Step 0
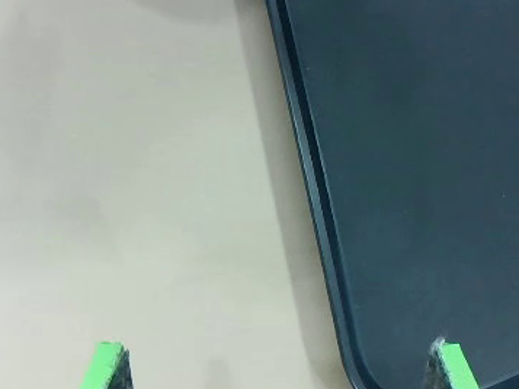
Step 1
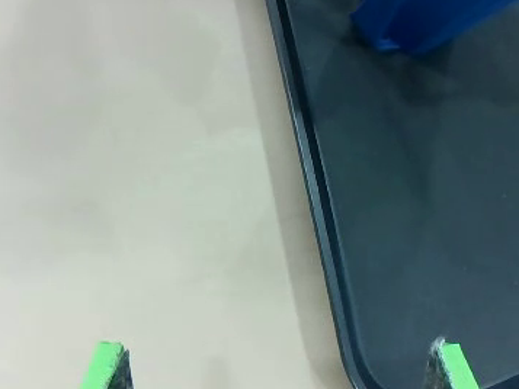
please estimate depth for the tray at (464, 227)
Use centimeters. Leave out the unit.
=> 27.2
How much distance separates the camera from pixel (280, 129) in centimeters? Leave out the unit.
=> 26.1
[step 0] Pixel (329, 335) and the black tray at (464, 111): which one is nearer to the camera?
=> pixel (329, 335)
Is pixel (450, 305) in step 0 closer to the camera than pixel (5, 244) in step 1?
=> No
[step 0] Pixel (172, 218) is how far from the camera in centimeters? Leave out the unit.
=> 24.0
